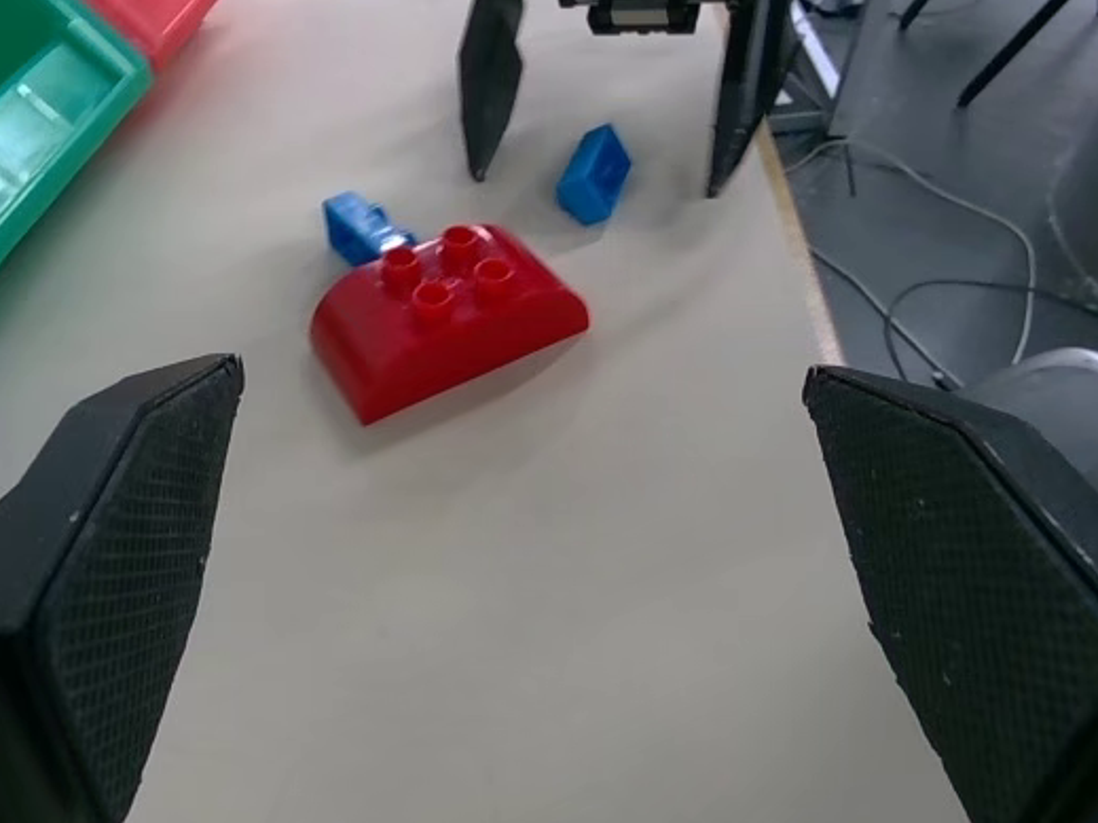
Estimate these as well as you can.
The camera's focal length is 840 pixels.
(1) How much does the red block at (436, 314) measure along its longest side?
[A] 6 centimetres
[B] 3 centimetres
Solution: [A] 6 centimetres
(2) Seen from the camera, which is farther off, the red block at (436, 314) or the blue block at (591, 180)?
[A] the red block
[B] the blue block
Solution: [B] the blue block
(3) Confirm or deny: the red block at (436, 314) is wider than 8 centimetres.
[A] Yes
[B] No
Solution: [B] No
